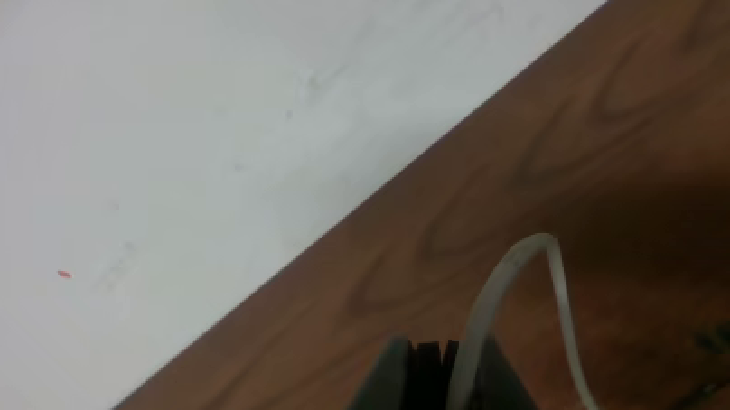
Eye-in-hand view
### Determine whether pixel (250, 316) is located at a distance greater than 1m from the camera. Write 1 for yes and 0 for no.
0

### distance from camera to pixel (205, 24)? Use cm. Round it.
45

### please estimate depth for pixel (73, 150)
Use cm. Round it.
48

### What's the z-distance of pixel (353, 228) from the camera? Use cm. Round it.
62

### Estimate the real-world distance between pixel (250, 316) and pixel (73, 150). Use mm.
252

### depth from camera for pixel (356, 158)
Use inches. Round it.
23

